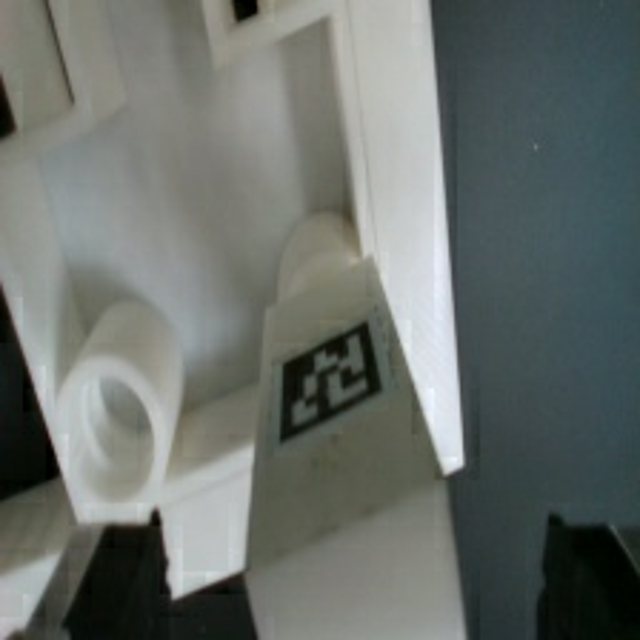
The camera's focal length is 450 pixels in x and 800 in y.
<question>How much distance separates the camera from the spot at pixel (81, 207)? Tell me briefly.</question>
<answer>Approximately 15.4 cm.</answer>
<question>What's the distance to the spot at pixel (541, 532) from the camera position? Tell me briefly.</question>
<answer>About 20.1 cm from the camera.</answer>
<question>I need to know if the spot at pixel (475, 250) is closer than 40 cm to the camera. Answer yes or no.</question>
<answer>Yes.</answer>
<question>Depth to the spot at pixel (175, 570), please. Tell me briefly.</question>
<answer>Looks like 15.7 cm.</answer>
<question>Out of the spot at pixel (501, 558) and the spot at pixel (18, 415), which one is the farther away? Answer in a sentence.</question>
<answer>I think the spot at pixel (501, 558).</answer>
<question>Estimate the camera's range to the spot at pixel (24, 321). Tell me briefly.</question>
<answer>Looks like 13.5 cm.</answer>
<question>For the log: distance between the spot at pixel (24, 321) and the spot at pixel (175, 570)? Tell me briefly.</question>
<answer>Just about 6.5 cm.</answer>
